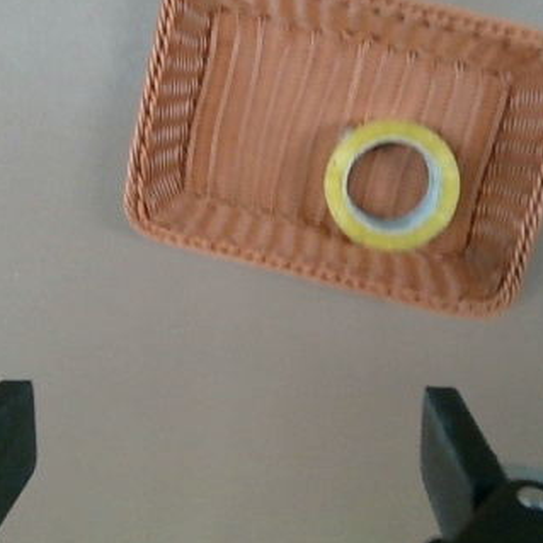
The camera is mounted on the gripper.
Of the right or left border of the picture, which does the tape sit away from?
left
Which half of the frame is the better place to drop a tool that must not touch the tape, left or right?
left
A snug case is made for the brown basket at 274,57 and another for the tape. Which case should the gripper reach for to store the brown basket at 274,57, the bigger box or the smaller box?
the bigger box
